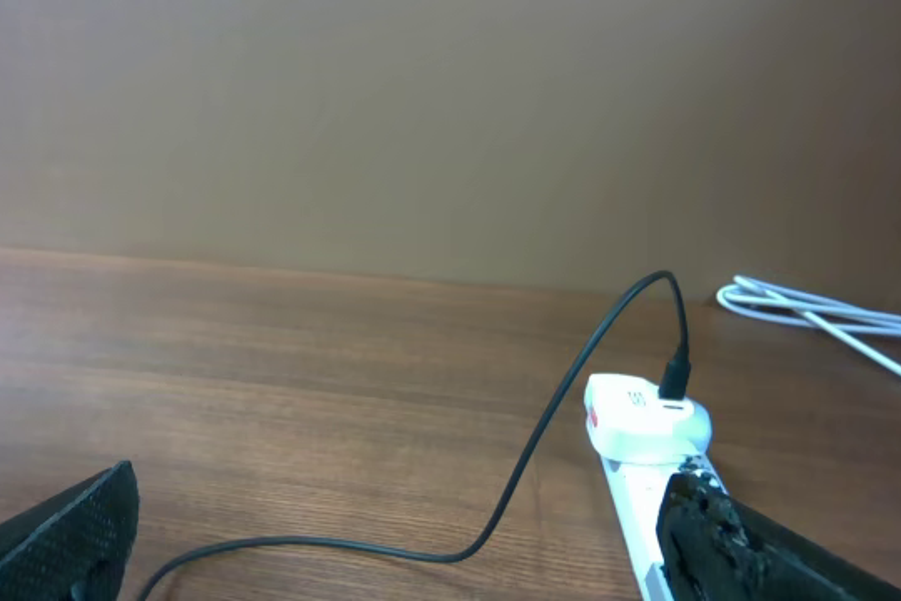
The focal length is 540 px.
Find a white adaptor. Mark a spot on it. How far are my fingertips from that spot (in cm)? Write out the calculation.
Where the fingertips would meet: pixel (398, 497), depth ≈ 9.5 cm
White adaptor: pixel (648, 431), depth ≈ 32.4 cm
Forward = object depth - fingertip depth = 32.4 - 9.5 = 22.9 cm
Right of the fingertips ≈ 14.9 cm
Down from the fingertips ≈ 4.5 cm
Total distance = sqrt(forward^2 + right^2 + down^2) = sqrt(22.9^2 + 14.9^2 + 4.5^2) = 27.7 cm
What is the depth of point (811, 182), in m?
0.555
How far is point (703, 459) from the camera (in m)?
0.338
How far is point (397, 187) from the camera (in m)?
0.596
